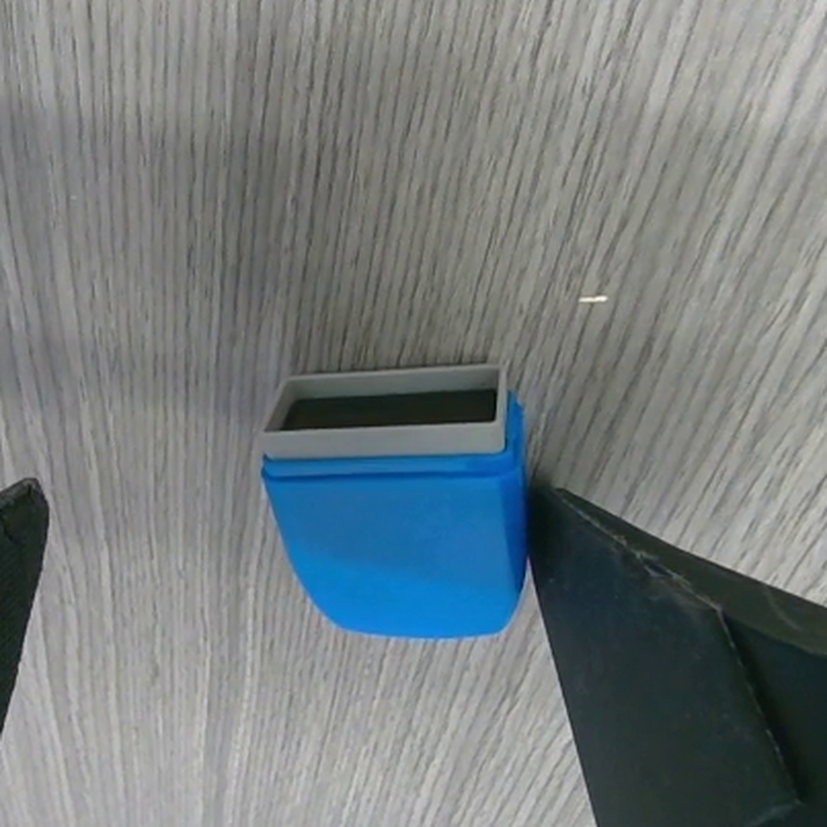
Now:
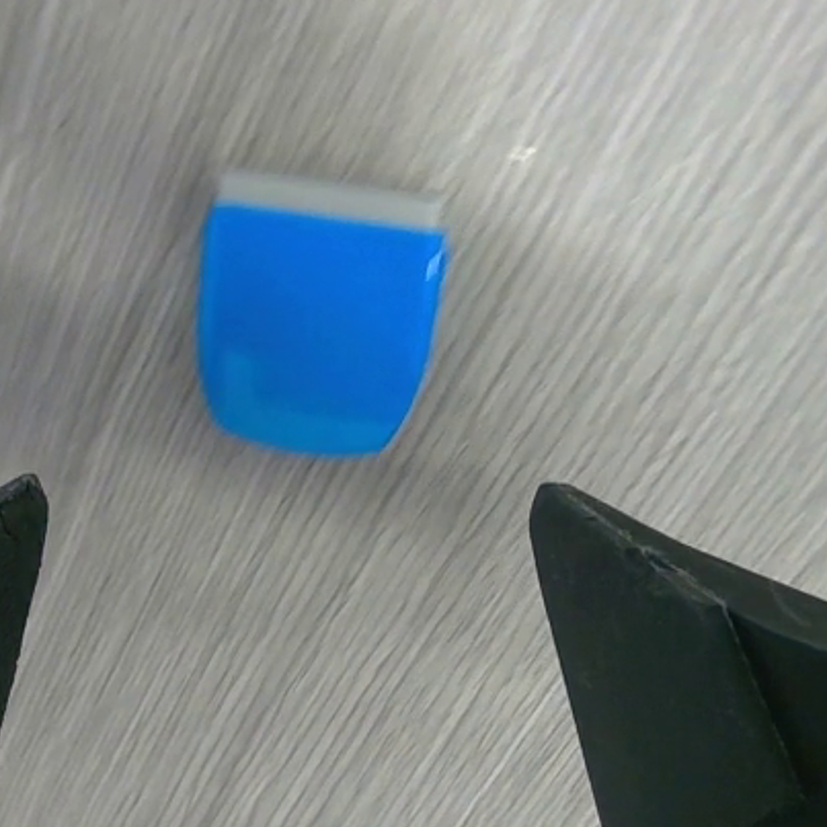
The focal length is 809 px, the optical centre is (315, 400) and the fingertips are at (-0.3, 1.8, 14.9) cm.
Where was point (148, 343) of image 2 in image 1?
[260, 527]
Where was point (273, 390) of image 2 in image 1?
[374, 608]
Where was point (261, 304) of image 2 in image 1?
[338, 543]
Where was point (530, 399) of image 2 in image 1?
[665, 527]
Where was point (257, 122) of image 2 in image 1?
[293, 328]
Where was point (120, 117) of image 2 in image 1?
[162, 350]
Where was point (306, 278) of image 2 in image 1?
[374, 518]
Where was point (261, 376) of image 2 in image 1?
[360, 595]
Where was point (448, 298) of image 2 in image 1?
[546, 453]
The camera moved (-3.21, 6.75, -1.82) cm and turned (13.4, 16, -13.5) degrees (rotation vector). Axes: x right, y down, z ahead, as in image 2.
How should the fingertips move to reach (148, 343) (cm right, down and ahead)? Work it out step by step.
In image 1: (260, 527)
Lens distortion: small
Corrected for the turn = (260, 527) rotated by (-13.4, -16, 13.5) degrees = (-46, 700)
Shift in y = 700 - 343 = 357 px
Pixels from centre = 700 - 400 = 300 px
Depth = (focal length * move down - pixels from centre * move ahead) / shift = (809 * 6.75 - 300 * (-1.82)) / 357 = (5460.75 - (-546)) / 357 = 6006.75 / 357 = 16.8 cm
Right of the camera = (x - centre x) * depth / focal length = (148 - 315) * 16.8 / 809 = -3.5 cm
Down from the camera = (y - centre y) * depth / focal length = (343 - 400) * 16.8 / 809 = -1.2 cm
Offset = (right, down, depth) - fingertips = (-3.5, -1.2, 16.8) - (-0.3, 1.8, 14.9) = (-3.2, -3.0, 1.9) cm
Between the fingers? no
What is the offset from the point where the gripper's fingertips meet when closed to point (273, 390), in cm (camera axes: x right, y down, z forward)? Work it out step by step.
In image 1: (374, 608)
Lens distortion: small
Corrected for the turn = (374, 608) rotated by (-13.4, -16, 13.5) degrees = (59, 817)
Shift in y = 817 - 390 = 427 px
Pixels from centre = 817 - 400 = 417 px
Depth = (focal length * move down - pixels from centre * move ahead) / shift = (809 * 6.75 - 417 * (-1.82)) / 427 = (5460.75 - (-758.94)) / 427 = 6219.69 / 427 = 14.6 cm
Right of the camera = (x - centre x) * depth / focal length = (273 - 315) * 14.6 / 809 = -0.8 cm
Down from the camera = (y - centre y) * depth / focal length = (390 - 400) * 14.6 / 809 = -0.2 cm
Offset = (right, down, depth) - fingertips = (-0.8, -0.2, 14.6) - (-0.3, 1.8, 14.9) = (-0.5, -2.0, -0.3) cm
Between the fingers? maybe
